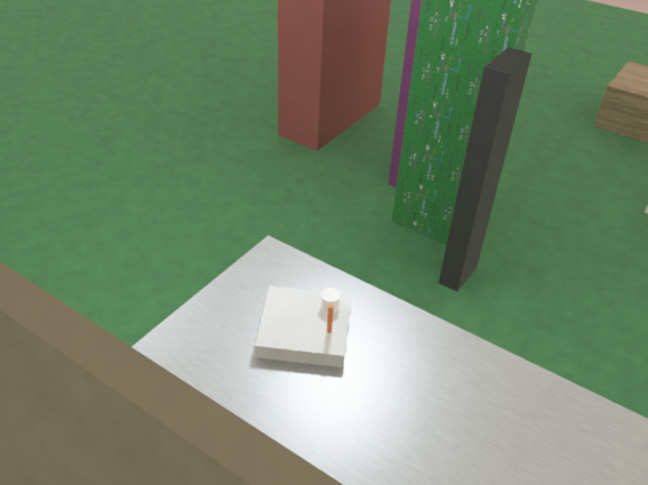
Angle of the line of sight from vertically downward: 50°
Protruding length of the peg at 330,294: 1 inch
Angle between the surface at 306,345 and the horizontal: 1°
